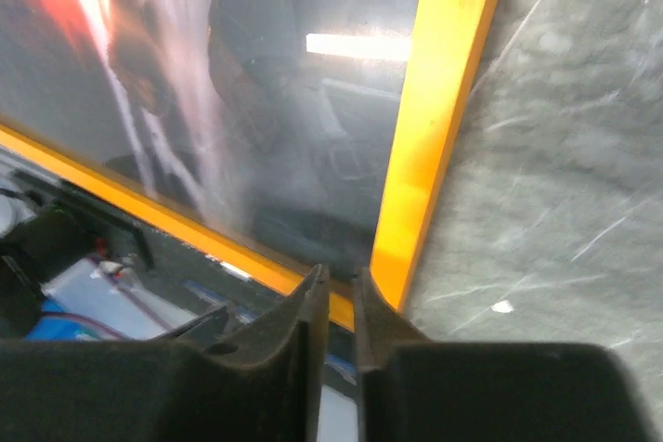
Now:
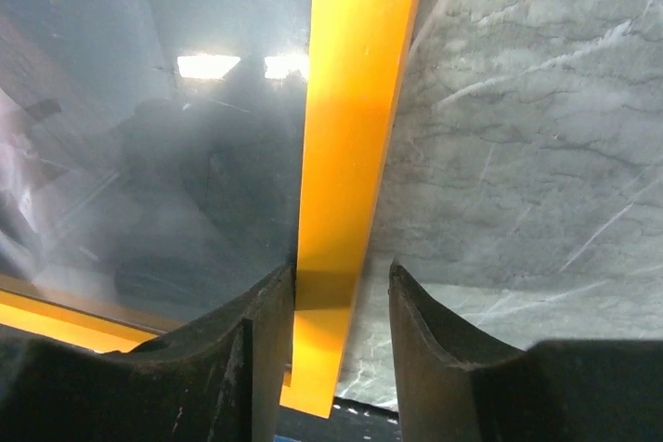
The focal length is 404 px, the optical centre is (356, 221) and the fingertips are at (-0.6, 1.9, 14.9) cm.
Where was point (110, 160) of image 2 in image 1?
[266, 135]
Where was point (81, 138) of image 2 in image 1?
[251, 119]
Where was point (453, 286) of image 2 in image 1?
[490, 260]
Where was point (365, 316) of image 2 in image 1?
[424, 273]
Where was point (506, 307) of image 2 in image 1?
[529, 283]
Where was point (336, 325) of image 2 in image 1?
[395, 285]
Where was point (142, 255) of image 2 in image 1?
[275, 204]
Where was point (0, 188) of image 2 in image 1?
[198, 149]
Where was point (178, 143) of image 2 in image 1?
[311, 132]
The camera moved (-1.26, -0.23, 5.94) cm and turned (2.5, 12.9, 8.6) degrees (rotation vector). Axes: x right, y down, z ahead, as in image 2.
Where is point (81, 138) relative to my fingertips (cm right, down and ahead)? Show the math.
Same point in image 1: (251, 119)
Lens distortion: too large to triangulate
Depth ≈ 13.4 cm
Right of the camera = (x - centre x) * depth / focal length = (81 - 356) * 13.4 / 404 = -9.1 cm
Down from the camera = (y - centre y) * depth / focal length = (138 - 221) * 13.4 / 404 = -2.8 cm
From the fingertips = (right, down, depth) - fingertips = (-9.1, -2.8, 13.4) - (-0.6, 1.9, 14.9) = (-8.5, -4.7, -1.5) cm
Between the fingers? no
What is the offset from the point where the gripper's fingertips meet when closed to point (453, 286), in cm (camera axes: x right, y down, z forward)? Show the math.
Same point in image 1: (490, 260)
Lens distortion: small
Corrected for the turn = (490, 260) rotated by (-2.5, -12.9, -8.6) degrees = (401, 263)
Shift in x = 401 - 453 = -52 px
Pixels from centre = 401 - 356 = 45 px
Depth = (focal length * move right - pixels from centre * move ahead) / shift = (404 * (-1.26) - 45 * 5.94) / (-52) = (-509.04 - 267.3) / (-52) = -776.34 / (-52) = 14.9 cm
Right of the camera = (x - centre x) * depth / focal length = (453 - 356) * 14.9 / 404 = 3.6 cm
Down from the camera = (y - centre y) * depth / focal length = (286 - 221) * 14.9 / 404 = 2.4 cm
From the fingertips = (right, down, depth) - fingertips = (3.6, 2.4, 14.9) - (-0.6, 1.9, 14.9) = (4.2, 0.5, 0.0) cm
Between the fingers? maybe
